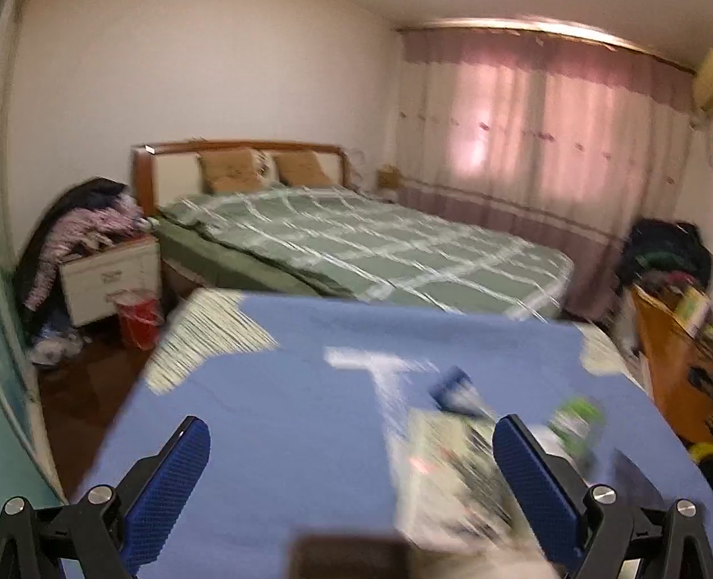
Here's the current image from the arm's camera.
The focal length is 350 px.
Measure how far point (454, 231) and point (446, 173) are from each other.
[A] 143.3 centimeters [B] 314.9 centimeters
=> [A] 143.3 centimeters
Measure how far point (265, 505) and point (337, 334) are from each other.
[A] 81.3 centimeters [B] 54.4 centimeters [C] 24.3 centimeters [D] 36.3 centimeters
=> [C] 24.3 centimeters
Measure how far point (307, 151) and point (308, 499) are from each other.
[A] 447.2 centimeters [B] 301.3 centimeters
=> [B] 301.3 centimeters
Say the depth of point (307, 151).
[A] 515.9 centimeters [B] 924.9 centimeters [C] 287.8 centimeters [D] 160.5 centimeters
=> [C] 287.8 centimeters
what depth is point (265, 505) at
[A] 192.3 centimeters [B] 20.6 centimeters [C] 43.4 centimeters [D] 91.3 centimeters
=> [B] 20.6 centimeters
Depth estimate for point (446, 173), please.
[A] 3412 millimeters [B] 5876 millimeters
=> [A] 3412 millimeters
